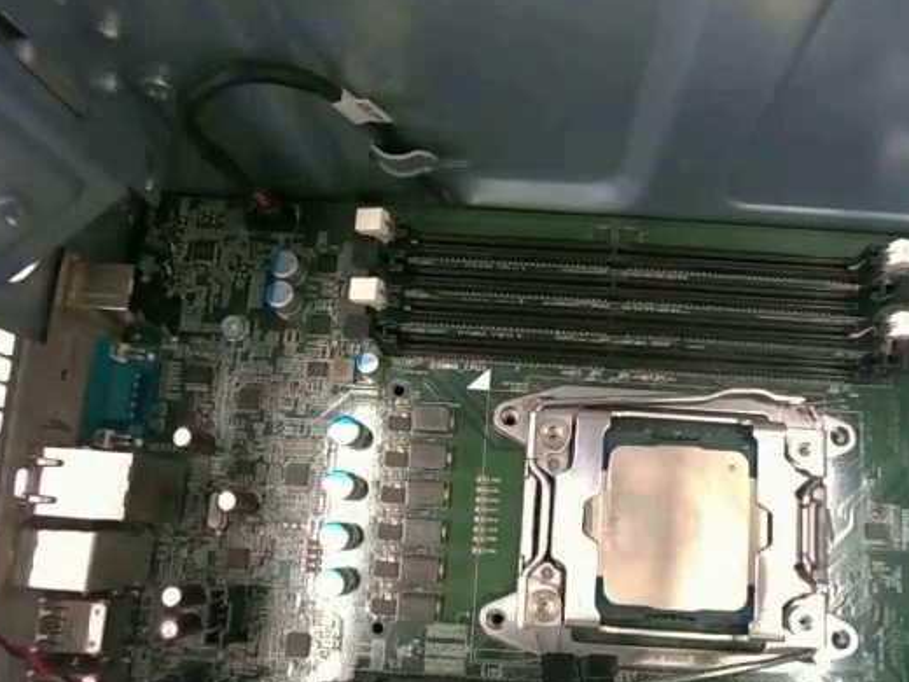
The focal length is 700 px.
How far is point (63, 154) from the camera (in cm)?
13.9
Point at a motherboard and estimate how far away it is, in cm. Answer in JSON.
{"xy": [240, 567], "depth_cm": 18.9}
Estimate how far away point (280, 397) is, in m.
0.20
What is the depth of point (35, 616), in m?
0.17
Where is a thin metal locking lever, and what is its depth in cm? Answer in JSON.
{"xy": [722, 670], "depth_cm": 18.5}
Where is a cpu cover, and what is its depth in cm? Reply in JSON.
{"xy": [565, 518], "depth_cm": 18.7}
